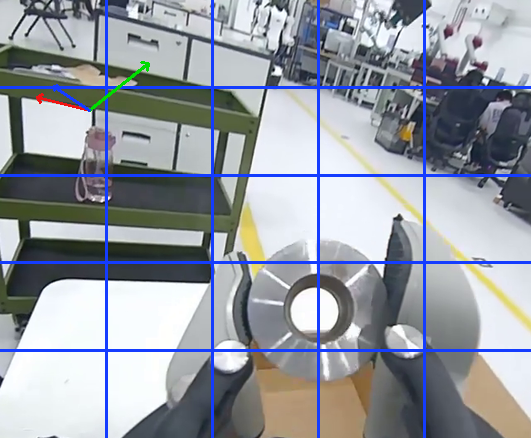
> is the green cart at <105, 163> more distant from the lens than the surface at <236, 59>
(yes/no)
No
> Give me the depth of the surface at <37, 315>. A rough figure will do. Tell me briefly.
It's roughly 0.6 m from the lens.
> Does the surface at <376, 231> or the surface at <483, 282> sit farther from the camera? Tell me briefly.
It would be the surface at <376, 231>.
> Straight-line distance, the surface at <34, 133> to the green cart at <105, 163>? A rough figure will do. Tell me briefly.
Somewhere around 1.6 m.
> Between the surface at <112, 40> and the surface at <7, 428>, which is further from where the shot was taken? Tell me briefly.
Looks like the surface at <112, 40>.
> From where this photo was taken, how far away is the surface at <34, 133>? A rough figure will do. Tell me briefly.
The depth is 2.5 m.
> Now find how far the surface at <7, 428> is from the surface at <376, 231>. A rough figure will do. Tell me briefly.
They're about 2.1 m apart.
